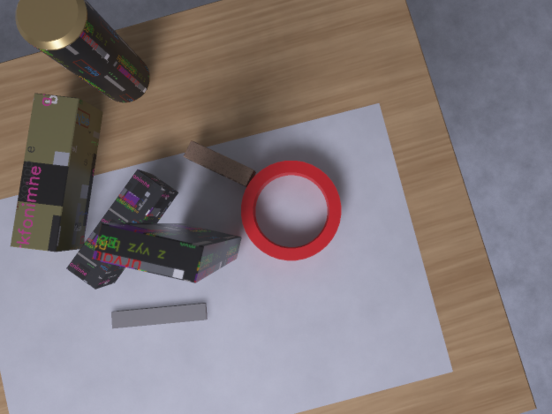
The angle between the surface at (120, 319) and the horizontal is 0 degrees.
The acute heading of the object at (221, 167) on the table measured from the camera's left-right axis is 25 degrees.
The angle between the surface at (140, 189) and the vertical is 90 degrees.
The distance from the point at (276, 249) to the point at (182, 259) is 6 in.
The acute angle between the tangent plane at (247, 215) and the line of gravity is 90 degrees.
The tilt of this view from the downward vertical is 4 degrees.
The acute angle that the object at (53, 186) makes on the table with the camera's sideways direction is 83 degrees.
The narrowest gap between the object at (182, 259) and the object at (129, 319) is 2 in.
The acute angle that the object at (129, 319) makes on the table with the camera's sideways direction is 5 degrees.
